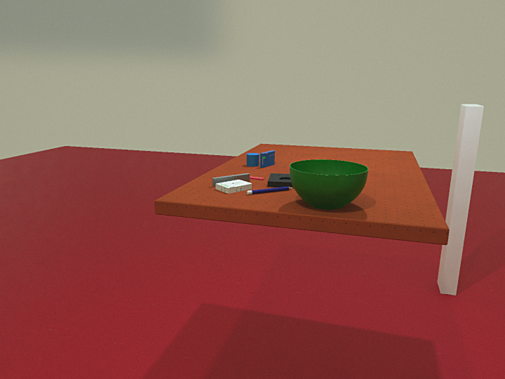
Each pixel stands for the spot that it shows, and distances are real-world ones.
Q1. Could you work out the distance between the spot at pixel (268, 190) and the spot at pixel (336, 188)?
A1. approx. 19.6 cm

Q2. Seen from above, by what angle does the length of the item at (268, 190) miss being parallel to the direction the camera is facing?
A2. approx. 66°

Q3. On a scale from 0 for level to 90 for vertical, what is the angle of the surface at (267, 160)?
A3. approx. 90°

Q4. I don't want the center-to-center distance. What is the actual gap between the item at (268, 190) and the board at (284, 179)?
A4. approx. 1.7 cm

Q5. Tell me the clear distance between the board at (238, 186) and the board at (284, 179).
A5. approx. 4.0 cm

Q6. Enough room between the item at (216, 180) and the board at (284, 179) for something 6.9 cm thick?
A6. no

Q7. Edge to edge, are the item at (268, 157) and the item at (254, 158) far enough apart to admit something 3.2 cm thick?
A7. no

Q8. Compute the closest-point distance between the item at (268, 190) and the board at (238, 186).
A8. approx. 2.8 cm

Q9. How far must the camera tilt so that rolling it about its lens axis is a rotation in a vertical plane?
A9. approx. 15°

